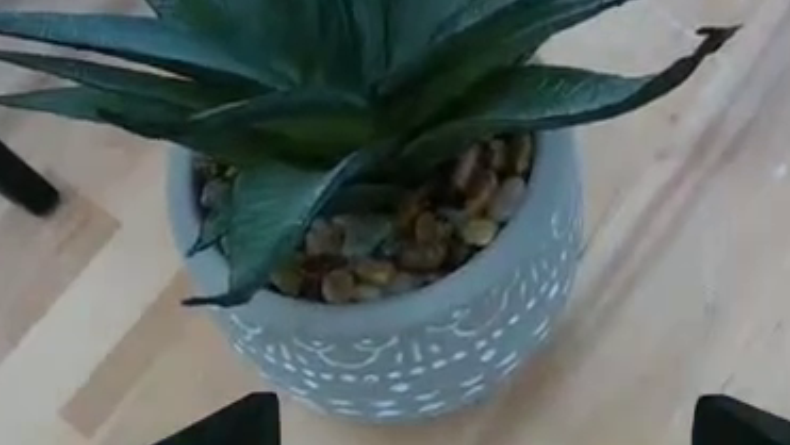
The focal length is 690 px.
To touch the grey patterned pot @ (397, 305), the robot must shift its gripper 1.1 centimeters left, 1.0 centimeters up and 2.5 centimeters forward.
